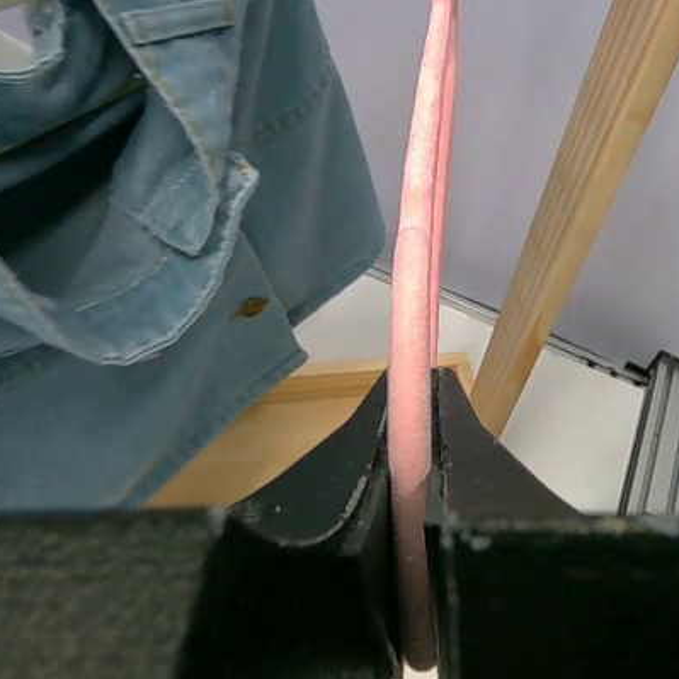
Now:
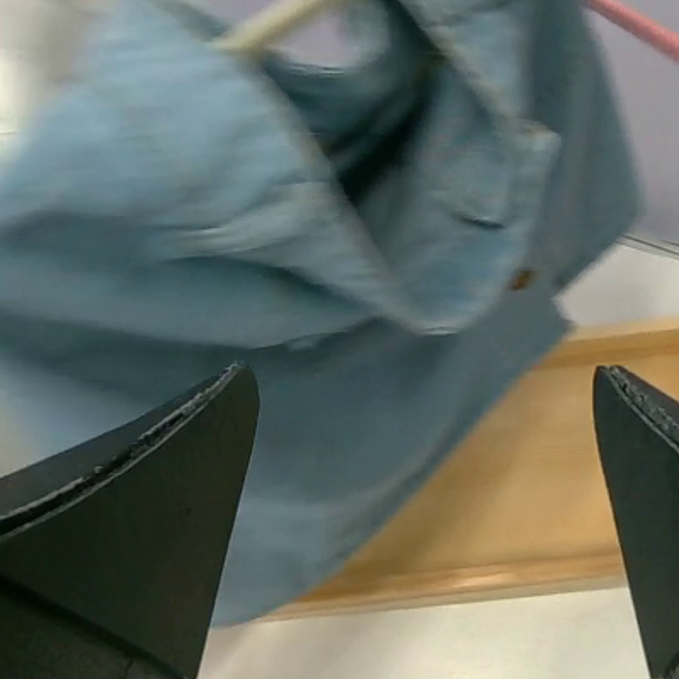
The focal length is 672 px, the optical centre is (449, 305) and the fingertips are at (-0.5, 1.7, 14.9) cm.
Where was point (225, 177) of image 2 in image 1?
out of view
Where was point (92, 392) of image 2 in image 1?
out of view
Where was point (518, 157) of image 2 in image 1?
[218, 189]
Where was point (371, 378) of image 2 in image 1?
[58, 406]
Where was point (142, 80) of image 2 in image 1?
out of view
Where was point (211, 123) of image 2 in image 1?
out of view
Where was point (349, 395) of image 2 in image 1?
[30, 425]
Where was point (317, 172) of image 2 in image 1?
out of view
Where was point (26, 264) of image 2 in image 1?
out of view
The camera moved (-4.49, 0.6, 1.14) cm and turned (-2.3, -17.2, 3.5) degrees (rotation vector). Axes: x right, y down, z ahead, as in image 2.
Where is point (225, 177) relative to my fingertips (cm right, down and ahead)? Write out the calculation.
Same point in image 1: out of view, so can't triangulate
Depth by eye ~ 20.5 cm
Right of the camera = (x - centre x) * depth / focal length = (225 - 449) * 20.5 / 672 = -6.8 cm
Down from the camera = (y - centre y) * depth / focal length = (177 - 305) * 20.5 / 672 = -3.9 cm
From the fingertips = (right, down, depth) - fingertips = (-6.8, -3.9, 20.5) - (-0.5, 1.7, 14.9) = (-6.3, -5.6, 5.6) cm
Is that point where the fingertips would close? no
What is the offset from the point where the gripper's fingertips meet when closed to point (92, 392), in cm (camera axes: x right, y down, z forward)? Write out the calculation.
Same point in image 1: out of view, so can't triangulate
Depth by eye ~ 23.5 cm
Right of the camera = (x - centre x) * depth / focal length = (92 - 449) * 23.5 / 672 = -12.5 cm
Down from the camera = (y - centre y) * depth / focal length = (392 - 305) * 23.5 / 672 = 3.0 cm
From the fingertips = (right, down, depth) - fingertips = (-12.5, 3.0, 23.5) - (-0.5, 1.7, 14.9) = (-12.0, 1.3, 8.6) cm
Is that point where the fingertips would close? no
